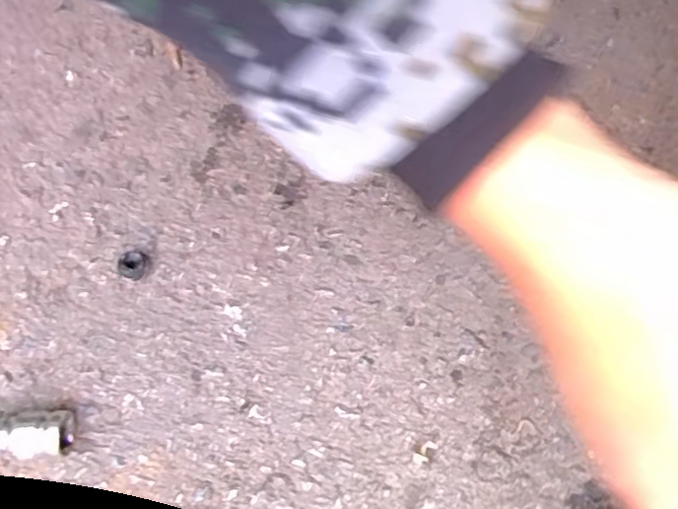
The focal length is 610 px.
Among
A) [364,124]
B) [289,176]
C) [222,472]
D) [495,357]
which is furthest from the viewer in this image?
[289,176]

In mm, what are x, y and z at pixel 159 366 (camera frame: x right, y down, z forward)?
(-90, 56, 303)

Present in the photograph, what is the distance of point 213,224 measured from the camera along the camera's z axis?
335 mm

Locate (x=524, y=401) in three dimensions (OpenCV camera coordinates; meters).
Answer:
(0.094, 0.075, 0.310)

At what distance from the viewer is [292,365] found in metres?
0.309

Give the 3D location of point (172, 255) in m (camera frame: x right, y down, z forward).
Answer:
(-0.090, 0.001, 0.326)

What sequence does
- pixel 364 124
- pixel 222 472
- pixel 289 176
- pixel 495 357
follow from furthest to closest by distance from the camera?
1. pixel 289 176
2. pixel 495 357
3. pixel 222 472
4. pixel 364 124

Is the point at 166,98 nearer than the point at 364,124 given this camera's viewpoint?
No

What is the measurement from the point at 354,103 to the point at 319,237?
19.0cm

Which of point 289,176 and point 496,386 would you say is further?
point 289,176

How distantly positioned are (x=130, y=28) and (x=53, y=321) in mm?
191

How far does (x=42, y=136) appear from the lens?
35.0 centimetres

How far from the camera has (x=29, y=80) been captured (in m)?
0.362

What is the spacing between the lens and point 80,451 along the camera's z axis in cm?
28.5

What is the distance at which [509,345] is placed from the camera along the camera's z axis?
12.65 inches

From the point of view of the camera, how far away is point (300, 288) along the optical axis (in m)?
0.325

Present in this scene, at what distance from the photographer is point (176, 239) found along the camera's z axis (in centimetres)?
33.1

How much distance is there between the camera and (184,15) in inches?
5.98

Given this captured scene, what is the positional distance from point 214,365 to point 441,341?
11.8 centimetres

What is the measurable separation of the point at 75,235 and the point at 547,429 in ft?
0.875

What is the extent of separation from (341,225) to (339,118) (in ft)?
0.615

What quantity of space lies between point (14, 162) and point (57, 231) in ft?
0.171

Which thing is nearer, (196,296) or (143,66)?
(196,296)
